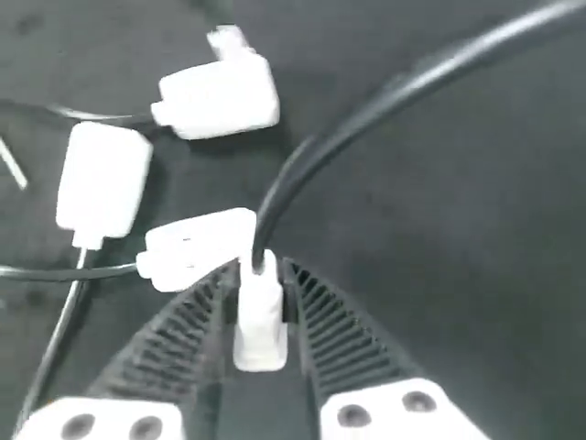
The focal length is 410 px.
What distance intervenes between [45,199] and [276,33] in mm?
149

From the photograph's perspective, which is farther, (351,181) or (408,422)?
(351,181)

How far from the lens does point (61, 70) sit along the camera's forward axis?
8.83 inches

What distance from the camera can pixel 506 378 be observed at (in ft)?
0.618

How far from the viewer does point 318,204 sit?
0.679 feet

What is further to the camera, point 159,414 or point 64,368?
point 64,368

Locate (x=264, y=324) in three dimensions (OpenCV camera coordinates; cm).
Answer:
(-1.1, 3.0, 11.8)

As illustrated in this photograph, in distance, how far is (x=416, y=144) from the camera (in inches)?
8.48

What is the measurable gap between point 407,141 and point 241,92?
89mm

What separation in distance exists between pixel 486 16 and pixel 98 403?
0.850 feet

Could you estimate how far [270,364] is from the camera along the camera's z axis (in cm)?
12.5

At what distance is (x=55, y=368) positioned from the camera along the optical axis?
0.615 ft

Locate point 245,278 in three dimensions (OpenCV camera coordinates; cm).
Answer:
(-1.6, 1.7, 11.8)

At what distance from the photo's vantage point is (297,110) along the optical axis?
0.720 feet

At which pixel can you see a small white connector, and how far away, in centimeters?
(259, 325), 11.8 centimeters

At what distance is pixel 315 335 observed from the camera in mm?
99

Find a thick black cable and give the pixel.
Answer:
[385, 100]

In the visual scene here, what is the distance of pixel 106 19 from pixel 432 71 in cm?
23.0

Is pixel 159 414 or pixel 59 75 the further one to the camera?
pixel 59 75
